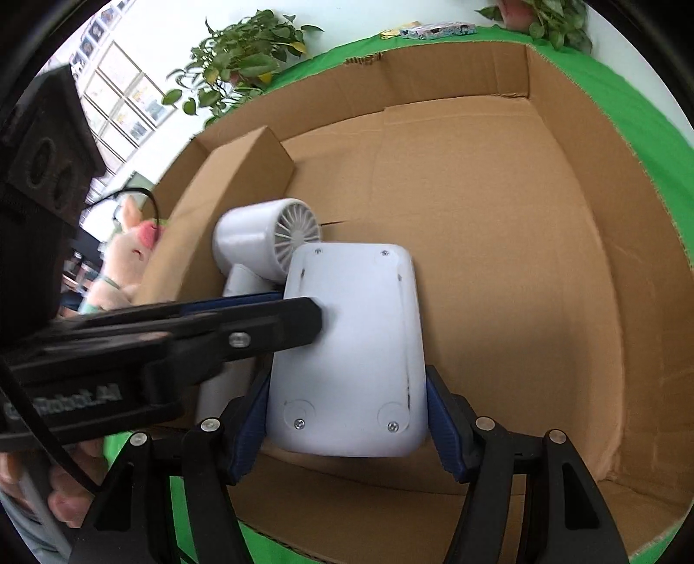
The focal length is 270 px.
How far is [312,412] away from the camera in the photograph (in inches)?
3.96

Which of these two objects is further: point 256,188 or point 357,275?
point 256,188

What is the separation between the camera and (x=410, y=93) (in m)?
0.215

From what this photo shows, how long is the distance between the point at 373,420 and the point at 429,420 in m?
0.023

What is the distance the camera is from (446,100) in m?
0.208

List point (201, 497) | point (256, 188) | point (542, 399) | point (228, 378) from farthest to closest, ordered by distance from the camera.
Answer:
1. point (256, 188)
2. point (228, 378)
3. point (542, 399)
4. point (201, 497)

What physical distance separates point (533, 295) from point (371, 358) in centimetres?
9.2

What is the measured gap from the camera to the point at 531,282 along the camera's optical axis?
120 mm

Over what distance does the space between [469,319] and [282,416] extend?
10.1 centimetres

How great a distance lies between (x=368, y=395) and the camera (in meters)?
0.103

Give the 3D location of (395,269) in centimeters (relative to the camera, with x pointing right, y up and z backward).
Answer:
(2.4, 1.5, -13.3)

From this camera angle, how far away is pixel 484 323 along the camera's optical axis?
0.124m

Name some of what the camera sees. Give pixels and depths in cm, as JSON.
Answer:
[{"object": "pink pig toy", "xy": [130, 247], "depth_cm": 20.2}]

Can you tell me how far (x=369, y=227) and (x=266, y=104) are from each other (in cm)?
22.4

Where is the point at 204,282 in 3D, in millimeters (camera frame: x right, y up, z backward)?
(-96, 11, -161)

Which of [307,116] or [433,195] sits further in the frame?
[307,116]

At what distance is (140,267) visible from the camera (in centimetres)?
20.6

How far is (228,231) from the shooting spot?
0.160 meters
